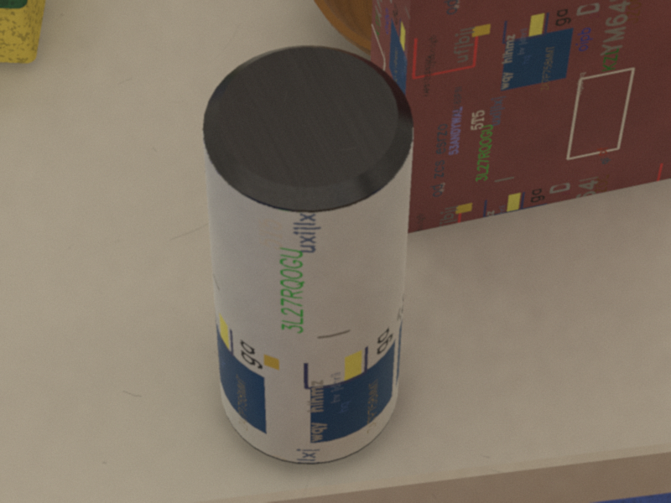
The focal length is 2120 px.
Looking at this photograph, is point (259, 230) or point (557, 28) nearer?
point (259, 230)

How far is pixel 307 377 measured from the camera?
1.907ft

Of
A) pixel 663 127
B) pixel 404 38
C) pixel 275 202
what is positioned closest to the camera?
pixel 275 202

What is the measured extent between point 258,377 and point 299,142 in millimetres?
90

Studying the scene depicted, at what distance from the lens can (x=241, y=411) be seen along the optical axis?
0.61 metres

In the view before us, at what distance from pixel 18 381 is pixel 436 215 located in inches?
5.52

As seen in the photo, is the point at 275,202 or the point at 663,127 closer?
the point at 275,202

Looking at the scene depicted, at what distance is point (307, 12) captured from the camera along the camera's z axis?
2.386ft

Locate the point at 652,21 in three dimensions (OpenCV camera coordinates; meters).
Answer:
(0.092, -0.067, 0.617)

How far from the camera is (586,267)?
26.26 inches

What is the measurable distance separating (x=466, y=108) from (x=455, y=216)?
0.05m

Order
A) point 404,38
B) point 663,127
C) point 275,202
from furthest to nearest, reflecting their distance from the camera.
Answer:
point 663,127 > point 404,38 > point 275,202

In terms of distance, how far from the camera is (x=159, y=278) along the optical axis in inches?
26.11

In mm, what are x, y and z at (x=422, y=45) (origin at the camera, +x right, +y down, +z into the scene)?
(24, -58, 599)

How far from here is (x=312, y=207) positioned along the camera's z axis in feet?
1.70

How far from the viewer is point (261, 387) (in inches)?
23.32

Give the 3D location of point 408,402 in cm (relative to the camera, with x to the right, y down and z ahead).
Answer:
(2.2, 4.6, 63.8)

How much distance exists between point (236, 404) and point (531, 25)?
138 millimetres

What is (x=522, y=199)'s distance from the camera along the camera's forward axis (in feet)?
2.21

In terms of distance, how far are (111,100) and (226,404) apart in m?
0.13

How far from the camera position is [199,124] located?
699 millimetres

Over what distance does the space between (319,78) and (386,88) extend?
17mm

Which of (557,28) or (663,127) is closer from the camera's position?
(557,28)
